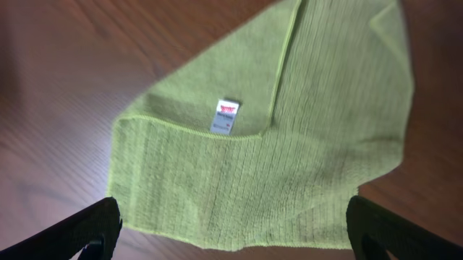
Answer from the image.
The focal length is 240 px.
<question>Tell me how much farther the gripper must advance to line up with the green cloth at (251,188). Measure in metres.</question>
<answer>Around 0.14 m.</answer>
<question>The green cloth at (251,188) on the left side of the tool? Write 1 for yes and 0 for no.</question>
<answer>0</answer>
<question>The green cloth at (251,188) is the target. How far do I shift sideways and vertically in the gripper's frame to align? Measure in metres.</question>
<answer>0.02 m to the right, then 0.10 m down.</answer>
